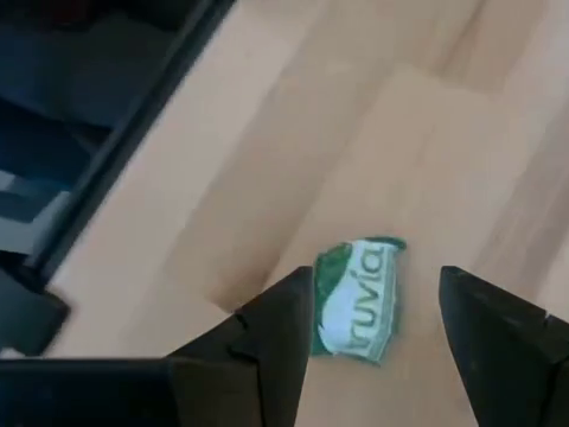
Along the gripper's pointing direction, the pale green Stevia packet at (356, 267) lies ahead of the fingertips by 3.7 cm.
